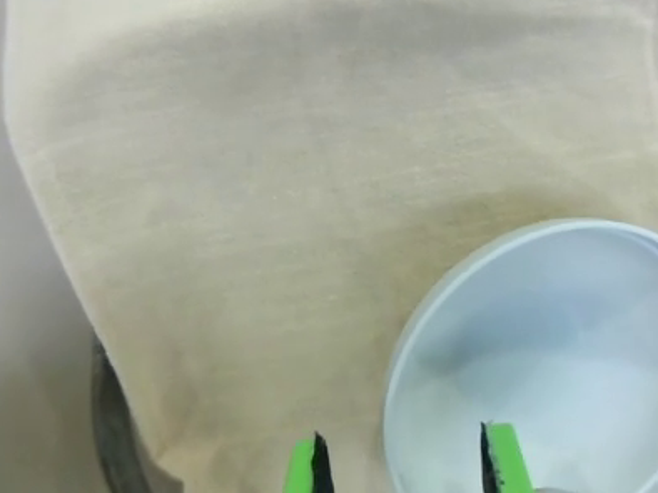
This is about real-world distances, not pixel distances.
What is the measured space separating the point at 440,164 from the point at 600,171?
0.06 m

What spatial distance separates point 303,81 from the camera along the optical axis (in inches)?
7.37

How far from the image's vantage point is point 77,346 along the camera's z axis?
0.20 meters

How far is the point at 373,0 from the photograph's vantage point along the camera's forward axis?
0.604ft

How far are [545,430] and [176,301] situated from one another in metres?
0.13

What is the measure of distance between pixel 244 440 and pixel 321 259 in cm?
7.0

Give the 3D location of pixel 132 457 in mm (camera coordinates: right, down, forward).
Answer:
(-73, 76, 205)

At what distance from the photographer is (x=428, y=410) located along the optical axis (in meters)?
0.19

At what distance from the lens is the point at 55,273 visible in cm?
19.3

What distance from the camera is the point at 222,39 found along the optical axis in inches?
7.19

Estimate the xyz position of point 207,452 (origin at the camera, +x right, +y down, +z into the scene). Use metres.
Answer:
(-0.044, 0.073, 0.205)

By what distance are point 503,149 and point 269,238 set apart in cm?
8.2

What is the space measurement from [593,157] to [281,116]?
0.354ft

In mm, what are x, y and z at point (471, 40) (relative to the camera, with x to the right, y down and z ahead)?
(46, -67, 187)

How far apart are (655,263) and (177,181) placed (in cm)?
15.6

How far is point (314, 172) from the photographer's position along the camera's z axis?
191 millimetres

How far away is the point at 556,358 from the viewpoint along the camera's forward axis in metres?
0.19

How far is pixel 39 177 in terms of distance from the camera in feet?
0.61
